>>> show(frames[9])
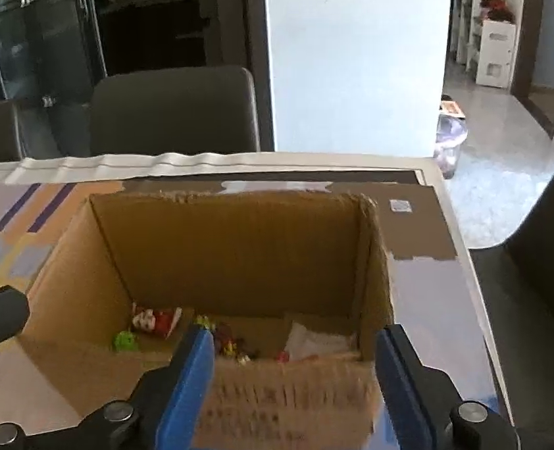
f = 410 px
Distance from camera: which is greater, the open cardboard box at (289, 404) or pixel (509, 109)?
pixel (509, 109)
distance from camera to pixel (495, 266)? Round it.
29 inches
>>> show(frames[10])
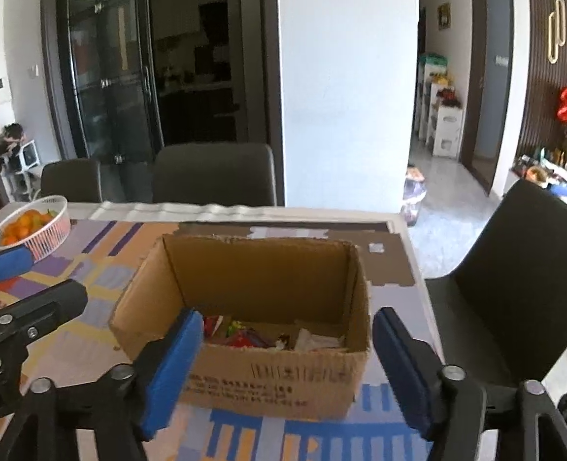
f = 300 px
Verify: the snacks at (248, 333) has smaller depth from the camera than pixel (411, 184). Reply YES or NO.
YES
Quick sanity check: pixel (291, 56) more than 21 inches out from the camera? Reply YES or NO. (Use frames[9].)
YES
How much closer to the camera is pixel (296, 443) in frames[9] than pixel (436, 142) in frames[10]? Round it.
112 inches
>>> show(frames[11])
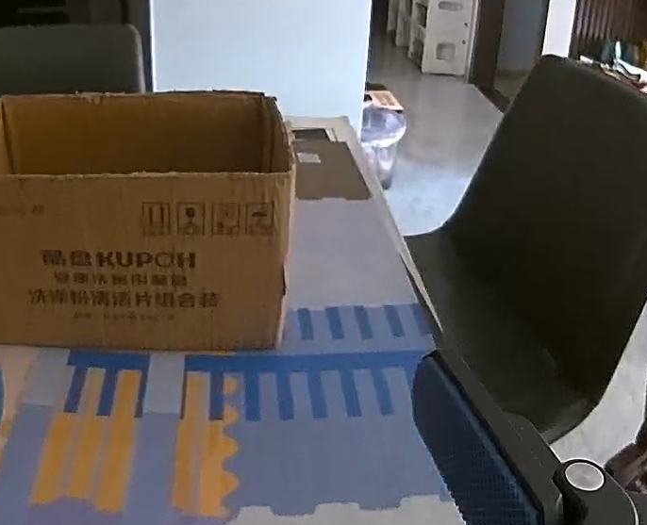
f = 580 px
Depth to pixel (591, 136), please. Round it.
29 inches
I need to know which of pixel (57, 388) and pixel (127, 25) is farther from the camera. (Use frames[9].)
pixel (127, 25)
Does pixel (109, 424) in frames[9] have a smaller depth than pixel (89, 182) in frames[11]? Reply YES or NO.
YES
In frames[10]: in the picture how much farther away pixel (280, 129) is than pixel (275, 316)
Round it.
38 inches
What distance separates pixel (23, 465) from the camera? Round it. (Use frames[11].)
12 inches
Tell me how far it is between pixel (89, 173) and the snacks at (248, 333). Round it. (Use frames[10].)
32 inches
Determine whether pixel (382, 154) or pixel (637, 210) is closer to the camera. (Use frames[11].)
pixel (637, 210)
